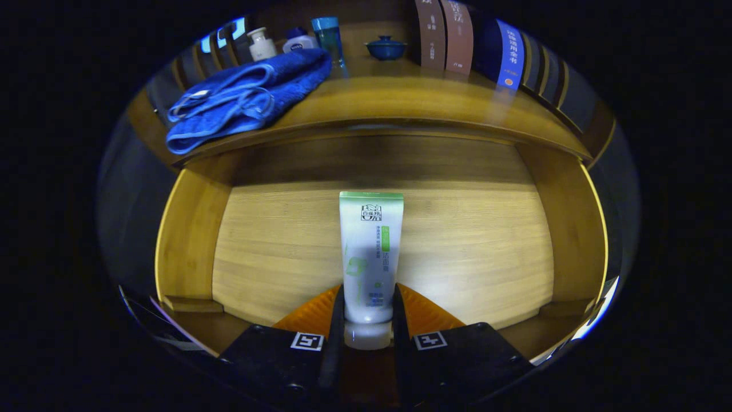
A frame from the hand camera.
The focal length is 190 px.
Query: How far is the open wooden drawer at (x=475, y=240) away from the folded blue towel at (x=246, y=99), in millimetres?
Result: 262
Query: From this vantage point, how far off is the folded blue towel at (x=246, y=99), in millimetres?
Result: 89
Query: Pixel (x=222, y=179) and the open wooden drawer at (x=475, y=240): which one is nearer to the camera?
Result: open wooden drawer at (x=475, y=240)
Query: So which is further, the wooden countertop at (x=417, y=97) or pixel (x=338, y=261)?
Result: pixel (x=338, y=261)
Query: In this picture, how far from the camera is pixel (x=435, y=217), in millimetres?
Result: 195
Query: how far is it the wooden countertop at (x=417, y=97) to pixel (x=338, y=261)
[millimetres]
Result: 189
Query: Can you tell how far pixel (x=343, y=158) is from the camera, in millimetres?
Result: 235
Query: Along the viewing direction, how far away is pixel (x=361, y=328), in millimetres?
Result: 102
